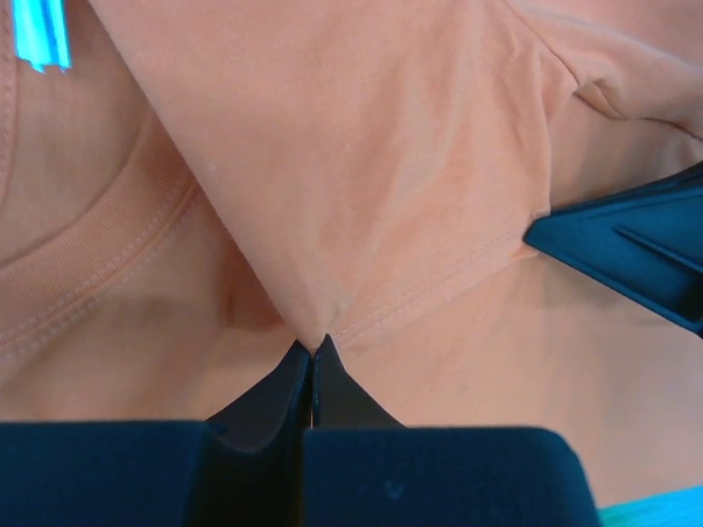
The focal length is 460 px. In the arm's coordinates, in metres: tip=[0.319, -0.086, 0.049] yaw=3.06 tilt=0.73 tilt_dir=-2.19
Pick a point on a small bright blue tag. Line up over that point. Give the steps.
Small bright blue tag: pixel (41, 33)
Spot straight below the gripper: (296, 326)
Error right in the image ≈ -0.067 m
Error up in the image ≈ 0.090 m
Image right, in the arm's axes = (cos(yaw), sin(yaw)) = (cos(3.06), sin(3.06)) = (-0.997, 0.082)
Image up, in the arm's axes = (-sin(yaw), cos(yaw)) = (-0.082, -0.997)
Move = error right * image right + error up * image up = -0.067 * (-0.997, 0.082) + 0.090 * (-0.082, -0.997) = (0.059, -0.095) m
Goal = tip + move = (0.319, -0.086) + (0.059, -0.095) = (0.378, -0.181) m
Distance to move = sqrt(0.059^2 + (-0.095)^2) = 0.112 m
Already lined up (within 0.02 m)? 0.112 >= 0.02, so no
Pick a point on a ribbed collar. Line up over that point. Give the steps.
Ribbed collar: pixel (74, 251)
Spot straight below the gripper: (296, 326)
Error right in the image ≈ -0.068 m
Error up in the image ≈ 0.031 m
Image right, in the arm's axes = (cos(yaw), sin(yaw)) = (cos(3.06), sin(3.06)) = (-0.997, 0.082)
Image up, in the arm's axes = (-sin(yaw), cos(yaw)) = (-0.082, -0.997)
Move = error right * image right + error up * image up = -0.068 * (-0.997, 0.082) + 0.031 * (-0.082, -0.997) = (0.065, -0.036) m
Goal = tip + move = (0.319, -0.086) + (0.065, -0.036) = (0.384, -0.122) m
Distance to move = sqrt(0.065^2 + (-0.036)^2) = 0.074 m
Already lined up (within 0.02 m)? 0.074 >= 0.02, so no
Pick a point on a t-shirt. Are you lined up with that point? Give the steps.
T-shirt: pixel (342, 175)
Spot straight below the gripper: (296, 326)
Error right in the image ≈ 0.020 m
Error up in the image ≈ 0.052 m
Image right, in the arm's axes = (cos(yaw), sin(yaw)) = (cos(3.06), sin(3.06)) = (-0.997, 0.082)
Image up, in the arm's axes = (-sin(yaw), cos(yaw)) = (-0.082, -0.997)
Move = error right * image right + error up * image up = 0.020 * (-0.997, 0.082) + 0.052 * (-0.082, -0.997) = (-0.024, -0.050) m
Goal = tip + move = (0.319, -0.086) + (-0.024, -0.050) = (0.295, -0.136) m
Distance to move = sqrt((-0.024)^2 + (-0.050)^2) = 0.055 m
Lined up (within 0.02 m)? 0.055 >= 0.02, so no
